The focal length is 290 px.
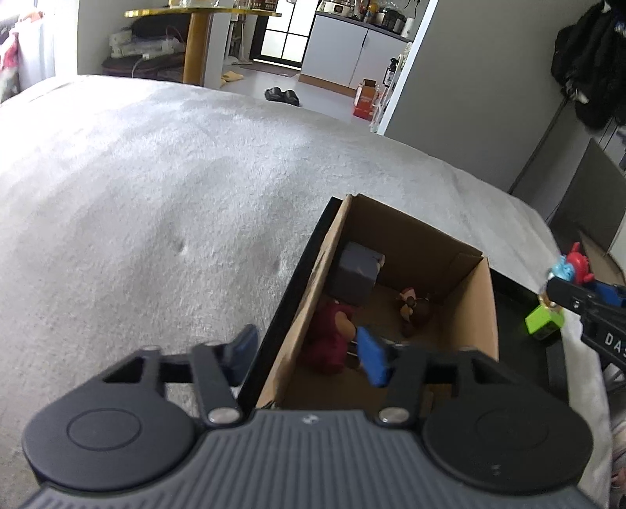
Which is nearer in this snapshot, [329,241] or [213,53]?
[329,241]

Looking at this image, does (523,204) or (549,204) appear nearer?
(523,204)

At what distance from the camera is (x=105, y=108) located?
0.492 meters

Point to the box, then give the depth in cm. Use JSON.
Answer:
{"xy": [475, 313], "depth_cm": 23.1}

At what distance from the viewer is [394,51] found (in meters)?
1.989

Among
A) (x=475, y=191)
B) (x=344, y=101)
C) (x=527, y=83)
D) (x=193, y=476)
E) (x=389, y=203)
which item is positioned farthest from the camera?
(x=344, y=101)

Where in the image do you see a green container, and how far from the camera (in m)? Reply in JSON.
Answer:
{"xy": [544, 323], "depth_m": 0.304}

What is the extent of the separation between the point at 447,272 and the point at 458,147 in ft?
5.029

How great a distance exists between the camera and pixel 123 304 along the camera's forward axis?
23.4 cm

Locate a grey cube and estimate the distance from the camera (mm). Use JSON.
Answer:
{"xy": [358, 270], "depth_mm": 260}

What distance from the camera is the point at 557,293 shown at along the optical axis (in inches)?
5.45

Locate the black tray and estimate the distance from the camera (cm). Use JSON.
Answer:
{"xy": [520, 297], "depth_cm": 35.5}

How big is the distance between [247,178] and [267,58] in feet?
10.323

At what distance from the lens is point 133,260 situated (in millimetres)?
265

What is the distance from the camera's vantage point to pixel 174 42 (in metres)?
1.044

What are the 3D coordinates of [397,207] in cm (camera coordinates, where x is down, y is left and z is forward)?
(-8.8, -14.8, 46.5)

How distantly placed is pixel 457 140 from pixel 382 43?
1.343 meters

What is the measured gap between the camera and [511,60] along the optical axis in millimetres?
966

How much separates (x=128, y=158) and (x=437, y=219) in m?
0.533

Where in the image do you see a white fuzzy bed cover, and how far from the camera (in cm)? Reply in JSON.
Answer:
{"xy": [157, 188], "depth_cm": 34.6}

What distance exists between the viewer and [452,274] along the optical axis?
0.277 m

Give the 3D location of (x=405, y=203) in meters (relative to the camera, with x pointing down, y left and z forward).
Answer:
(-0.097, -0.169, 0.481)
